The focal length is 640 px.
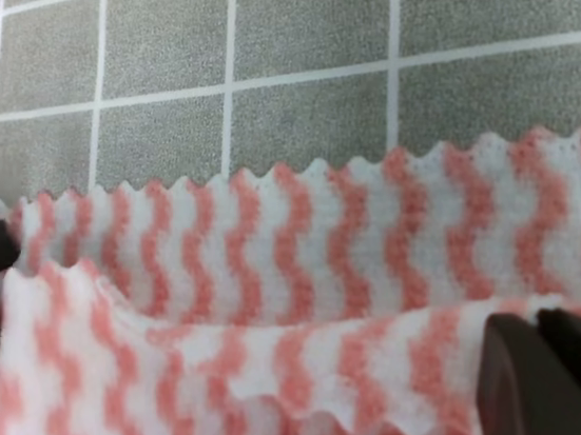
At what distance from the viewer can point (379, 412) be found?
0.132m

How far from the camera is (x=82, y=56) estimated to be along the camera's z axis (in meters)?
0.215

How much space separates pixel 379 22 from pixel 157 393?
4.37 inches

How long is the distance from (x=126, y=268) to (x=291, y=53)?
7.8cm

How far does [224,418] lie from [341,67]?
95 mm

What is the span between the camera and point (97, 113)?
0.683 ft

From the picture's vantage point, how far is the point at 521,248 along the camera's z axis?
143mm

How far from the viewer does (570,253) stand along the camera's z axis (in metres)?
0.140

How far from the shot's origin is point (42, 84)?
8.71 inches

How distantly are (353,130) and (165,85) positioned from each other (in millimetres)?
65

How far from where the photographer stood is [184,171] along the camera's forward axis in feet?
0.623

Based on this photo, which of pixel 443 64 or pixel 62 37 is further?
pixel 62 37

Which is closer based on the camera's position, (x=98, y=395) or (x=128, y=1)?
(x=98, y=395)

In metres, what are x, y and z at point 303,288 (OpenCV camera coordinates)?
(0.003, 0.017, 0.158)

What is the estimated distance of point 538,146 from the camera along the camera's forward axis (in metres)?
0.147

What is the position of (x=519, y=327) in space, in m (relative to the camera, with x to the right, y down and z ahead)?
(0.035, 0.017, 0.099)

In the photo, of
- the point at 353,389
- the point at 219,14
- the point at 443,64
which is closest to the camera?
the point at 353,389

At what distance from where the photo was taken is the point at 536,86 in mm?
150

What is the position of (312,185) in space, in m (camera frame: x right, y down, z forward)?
(0.006, -0.008, 0.168)

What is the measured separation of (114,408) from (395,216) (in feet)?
0.283

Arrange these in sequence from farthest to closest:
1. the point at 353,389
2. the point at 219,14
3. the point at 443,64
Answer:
the point at 219,14 > the point at 443,64 > the point at 353,389

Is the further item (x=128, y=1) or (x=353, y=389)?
(x=128, y=1)
